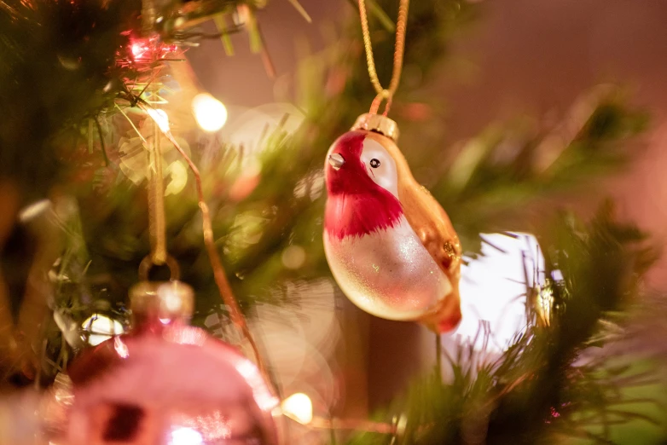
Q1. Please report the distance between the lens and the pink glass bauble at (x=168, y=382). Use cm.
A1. 23.6 cm.

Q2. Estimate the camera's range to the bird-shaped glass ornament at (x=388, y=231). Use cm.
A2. I'd estimate 26.3 cm.

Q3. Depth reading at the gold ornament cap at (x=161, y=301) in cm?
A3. It's about 25.4 cm away.

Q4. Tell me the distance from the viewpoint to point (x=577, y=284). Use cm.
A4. The camera is 24.8 cm from point (x=577, y=284).

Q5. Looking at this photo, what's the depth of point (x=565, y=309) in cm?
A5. I'd estimate 24.7 cm.

